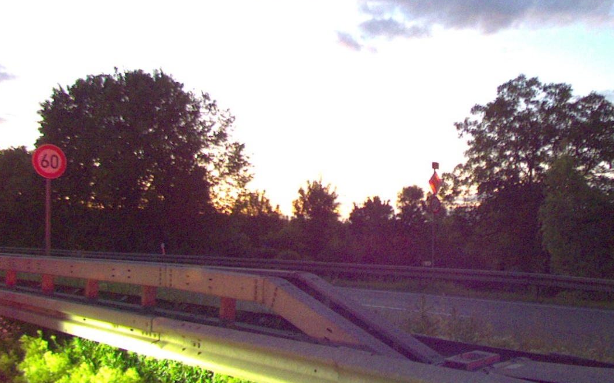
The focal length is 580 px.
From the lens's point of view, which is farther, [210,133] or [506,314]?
[210,133]

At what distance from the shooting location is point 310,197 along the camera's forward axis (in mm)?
41505

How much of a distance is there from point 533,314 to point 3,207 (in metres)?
50.9

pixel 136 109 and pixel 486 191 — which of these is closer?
pixel 486 191

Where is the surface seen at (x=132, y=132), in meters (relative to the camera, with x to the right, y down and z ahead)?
(-9.83, -3.24, 34.40)

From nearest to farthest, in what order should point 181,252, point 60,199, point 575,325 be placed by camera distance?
point 575,325 < point 181,252 < point 60,199

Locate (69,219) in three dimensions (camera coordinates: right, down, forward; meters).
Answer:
(-17.36, 2.06, 44.73)

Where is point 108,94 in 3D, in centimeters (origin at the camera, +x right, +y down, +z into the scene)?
(-1186, -565, 3673)

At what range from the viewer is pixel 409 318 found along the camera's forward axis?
11233 millimetres

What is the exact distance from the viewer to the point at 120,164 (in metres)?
32.8

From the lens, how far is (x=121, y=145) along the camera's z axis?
114ft

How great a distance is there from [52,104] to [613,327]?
37996 mm

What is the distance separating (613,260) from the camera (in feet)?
56.0

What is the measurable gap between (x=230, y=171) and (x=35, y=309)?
29.4 meters

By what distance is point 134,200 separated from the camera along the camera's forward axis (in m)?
36.8

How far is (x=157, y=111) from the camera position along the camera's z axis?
40.7 meters

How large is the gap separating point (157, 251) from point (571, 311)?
2636 centimetres

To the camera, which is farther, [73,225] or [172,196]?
[73,225]

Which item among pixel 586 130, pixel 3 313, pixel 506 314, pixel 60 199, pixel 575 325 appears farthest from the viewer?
pixel 60 199

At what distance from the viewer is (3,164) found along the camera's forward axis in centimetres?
5370

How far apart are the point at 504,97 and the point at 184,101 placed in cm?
2008

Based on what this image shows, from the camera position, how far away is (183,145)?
3347 centimetres

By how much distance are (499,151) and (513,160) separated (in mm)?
2706
